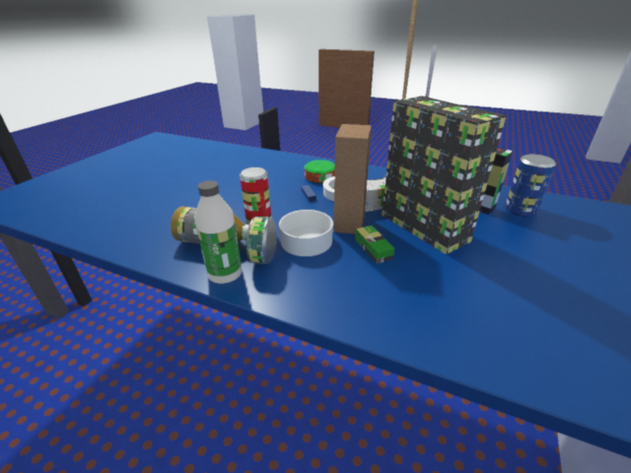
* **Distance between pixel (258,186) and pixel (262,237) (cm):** 11.6
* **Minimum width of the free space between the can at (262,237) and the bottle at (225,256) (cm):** 1.3
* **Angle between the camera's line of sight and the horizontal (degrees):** 34
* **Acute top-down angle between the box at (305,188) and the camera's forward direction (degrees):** 17
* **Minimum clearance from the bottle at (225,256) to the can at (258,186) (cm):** 8.5
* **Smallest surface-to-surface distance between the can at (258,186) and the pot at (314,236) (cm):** 2.6
